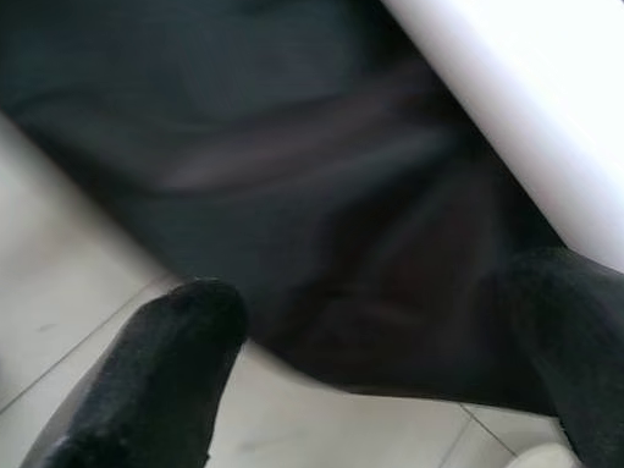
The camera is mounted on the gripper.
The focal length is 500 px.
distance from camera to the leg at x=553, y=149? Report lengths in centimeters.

about 9.9 centimeters

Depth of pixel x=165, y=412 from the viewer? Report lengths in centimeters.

about 6.8 centimeters

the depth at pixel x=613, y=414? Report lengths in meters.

about 0.064 meters

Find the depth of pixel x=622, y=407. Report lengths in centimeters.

about 6.2 centimeters

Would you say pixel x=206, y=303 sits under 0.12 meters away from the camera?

yes

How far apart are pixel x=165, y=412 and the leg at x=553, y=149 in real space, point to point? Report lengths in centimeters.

about 8.7 centimeters

